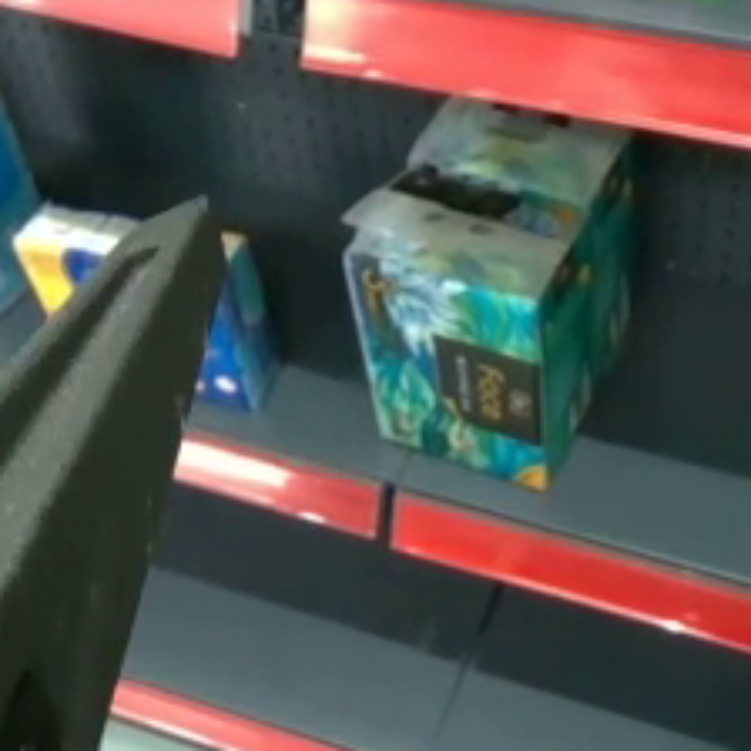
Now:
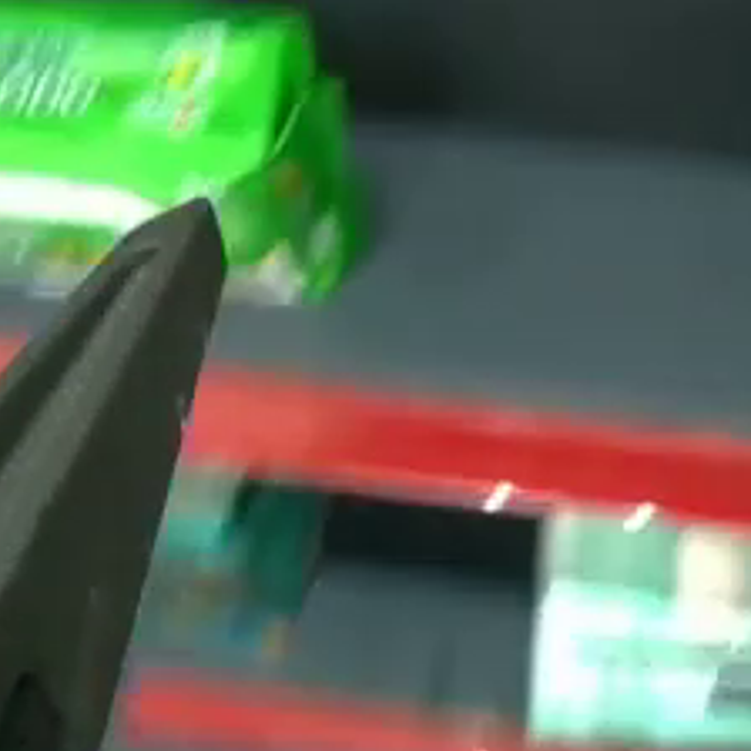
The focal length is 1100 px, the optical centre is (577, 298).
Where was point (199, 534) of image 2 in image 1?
[515, 311]
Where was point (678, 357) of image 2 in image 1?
out of view
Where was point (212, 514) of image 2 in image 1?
[530, 293]
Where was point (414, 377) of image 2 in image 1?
out of view
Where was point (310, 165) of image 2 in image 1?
out of view
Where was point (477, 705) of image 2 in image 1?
[731, 564]
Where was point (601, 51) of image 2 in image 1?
out of view
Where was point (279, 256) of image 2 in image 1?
out of view
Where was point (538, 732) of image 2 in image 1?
out of view
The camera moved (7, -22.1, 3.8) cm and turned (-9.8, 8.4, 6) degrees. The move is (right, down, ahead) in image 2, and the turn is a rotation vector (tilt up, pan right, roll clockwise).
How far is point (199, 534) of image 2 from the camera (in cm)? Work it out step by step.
Match in image 1: (515, 311)
Lens distortion: small
Without the rotation = (515, 311) rotated by (9.8, -8.4, -6) degrees = (340, 135)
Shift in y = 135 - 534 = -399 px
Pixels from centre = 135 - 298 = -163 px
Depth = (focal length · move down - pixels from centre · move ahead) / shift = (1100 · (-22.1) - (-163) · 3.8) / (-399) = (-24310 - (-619.4)) / (-399) = -23690.6 / (-399) = 59.4 cm
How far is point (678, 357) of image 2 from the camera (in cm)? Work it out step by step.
Match in image 1: out of view, so can't triangulate
Depth by eye ≈ 41.5 cm
